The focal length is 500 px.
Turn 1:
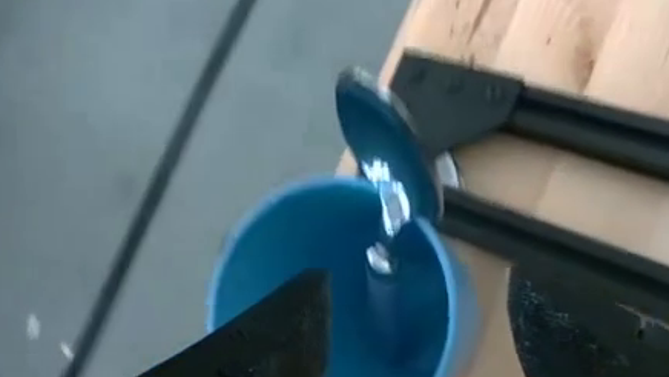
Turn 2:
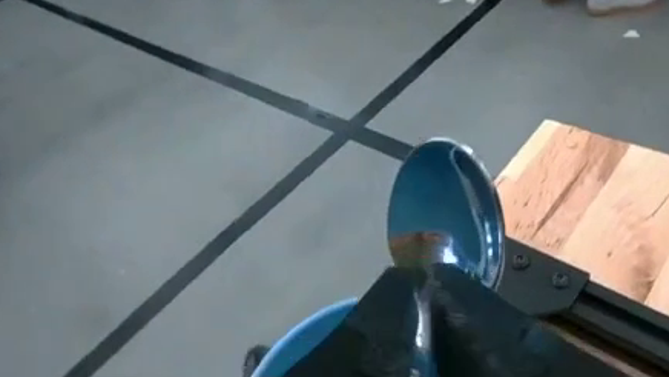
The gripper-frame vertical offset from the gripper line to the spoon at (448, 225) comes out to 0.2 inches up.
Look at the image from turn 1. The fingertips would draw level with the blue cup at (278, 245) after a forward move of 2.1 inches.
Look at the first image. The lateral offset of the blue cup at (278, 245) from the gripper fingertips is 1.7 inches left.
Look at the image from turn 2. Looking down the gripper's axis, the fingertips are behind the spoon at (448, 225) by 0.6 inches.
